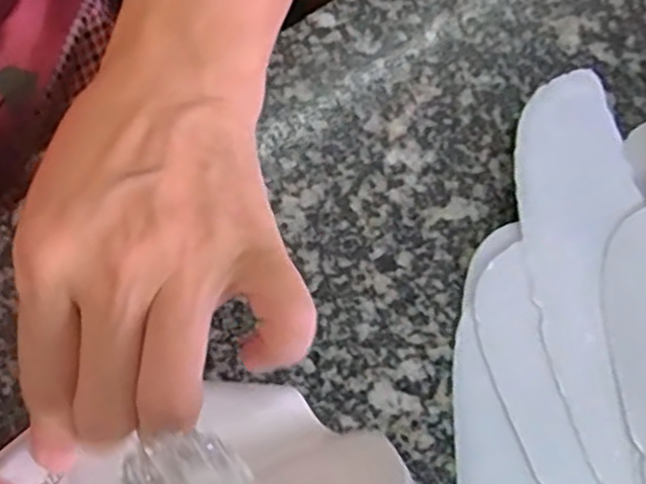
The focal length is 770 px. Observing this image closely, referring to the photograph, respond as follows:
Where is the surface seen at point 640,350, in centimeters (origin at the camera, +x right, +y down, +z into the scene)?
(9.7, 3.6, 27.3)

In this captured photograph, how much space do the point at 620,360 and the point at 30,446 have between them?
7.48 inches

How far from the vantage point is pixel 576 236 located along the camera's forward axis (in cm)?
28.4

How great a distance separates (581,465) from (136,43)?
191 mm

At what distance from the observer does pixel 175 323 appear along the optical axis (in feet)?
0.620

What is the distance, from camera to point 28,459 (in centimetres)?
22.1

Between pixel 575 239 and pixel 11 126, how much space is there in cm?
23.0

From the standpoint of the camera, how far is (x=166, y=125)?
0.691 ft

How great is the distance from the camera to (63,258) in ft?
0.618

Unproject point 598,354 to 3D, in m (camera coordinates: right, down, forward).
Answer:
(0.085, 0.037, 0.274)

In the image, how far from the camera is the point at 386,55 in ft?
0.982

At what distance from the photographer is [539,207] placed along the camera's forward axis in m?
0.285

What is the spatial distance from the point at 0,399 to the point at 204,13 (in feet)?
0.446

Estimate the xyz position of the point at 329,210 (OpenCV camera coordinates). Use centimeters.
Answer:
(0.0, -1.1, 27.8)

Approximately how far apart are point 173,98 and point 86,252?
0.175ft

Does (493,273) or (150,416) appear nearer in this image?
(150,416)

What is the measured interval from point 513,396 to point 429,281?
4.6cm

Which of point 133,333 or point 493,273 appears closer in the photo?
point 133,333

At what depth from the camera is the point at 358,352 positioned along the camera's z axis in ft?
0.872

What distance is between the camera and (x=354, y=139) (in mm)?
287
